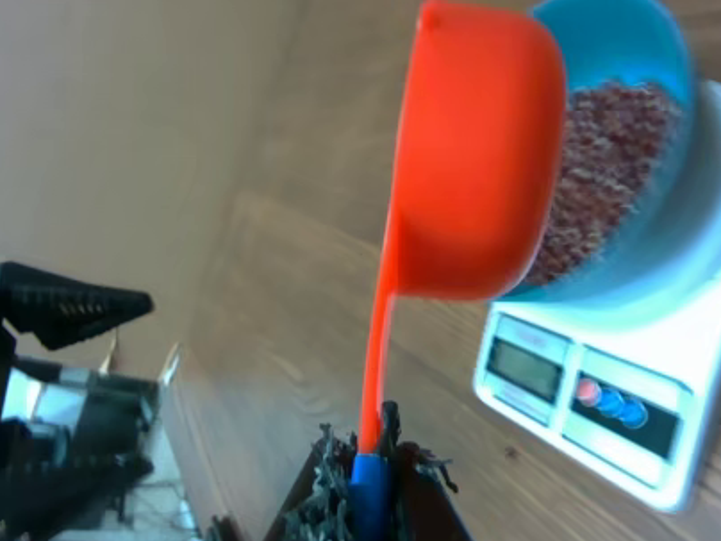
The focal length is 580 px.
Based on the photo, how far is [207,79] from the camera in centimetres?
94.6

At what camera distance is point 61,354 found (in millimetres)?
985

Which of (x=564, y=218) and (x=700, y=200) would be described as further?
(x=564, y=218)

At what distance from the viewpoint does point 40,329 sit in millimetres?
332

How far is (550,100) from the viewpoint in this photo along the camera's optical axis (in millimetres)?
104

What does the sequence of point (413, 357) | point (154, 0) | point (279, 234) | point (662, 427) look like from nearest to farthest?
point (662, 427)
point (413, 357)
point (279, 234)
point (154, 0)

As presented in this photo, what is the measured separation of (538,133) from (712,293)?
219mm

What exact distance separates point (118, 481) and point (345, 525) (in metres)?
0.25

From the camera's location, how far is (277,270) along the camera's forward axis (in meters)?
0.77

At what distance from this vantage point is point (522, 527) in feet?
1.15

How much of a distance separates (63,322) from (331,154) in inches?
17.92

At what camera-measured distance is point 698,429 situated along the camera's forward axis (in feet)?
0.86

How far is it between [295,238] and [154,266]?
377 mm

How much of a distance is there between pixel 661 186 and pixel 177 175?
0.88 metres

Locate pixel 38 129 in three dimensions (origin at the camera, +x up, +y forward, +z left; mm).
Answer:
(208, 863, 472)

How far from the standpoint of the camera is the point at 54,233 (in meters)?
0.92

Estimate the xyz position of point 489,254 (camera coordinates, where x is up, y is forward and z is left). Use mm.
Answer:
(3, 105, -24)

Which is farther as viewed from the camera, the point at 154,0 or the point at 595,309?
the point at 154,0

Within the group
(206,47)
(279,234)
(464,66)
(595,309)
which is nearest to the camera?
(464,66)

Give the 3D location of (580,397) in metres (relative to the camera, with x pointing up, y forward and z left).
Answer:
(-0.071, 0.320, -0.124)

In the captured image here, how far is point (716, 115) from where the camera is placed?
0.831 feet

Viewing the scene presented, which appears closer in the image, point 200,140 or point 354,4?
point 354,4

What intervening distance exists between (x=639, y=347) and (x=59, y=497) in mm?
288
